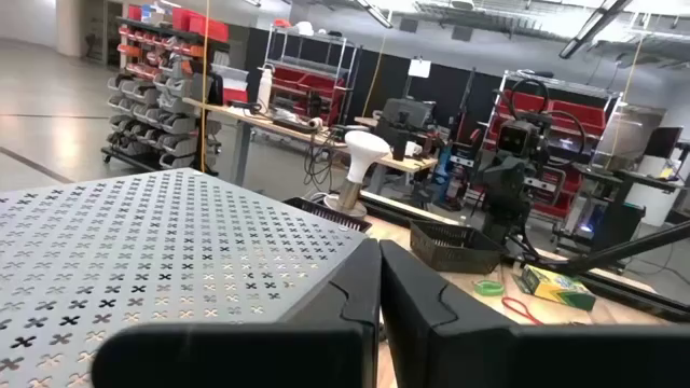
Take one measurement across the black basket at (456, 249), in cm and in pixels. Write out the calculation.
Real size: about 16.8 cm
Edges: (411, 244), (503, 252)
Size in the image = sqrt((503 - 411)^2 + (252 - 244)^2) = 92 px
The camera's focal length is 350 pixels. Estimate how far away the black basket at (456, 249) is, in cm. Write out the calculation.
Distance = focal length * real size / size in the image = 350 * 16.8 / 92 = 63.9 cm
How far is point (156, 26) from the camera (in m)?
2.599
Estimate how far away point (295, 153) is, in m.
4.668
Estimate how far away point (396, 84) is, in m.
4.332
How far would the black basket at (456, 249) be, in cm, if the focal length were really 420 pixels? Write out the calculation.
Distance = focal length * real size / size in the image = 420 * 16.8 / 92 = 76.7 cm
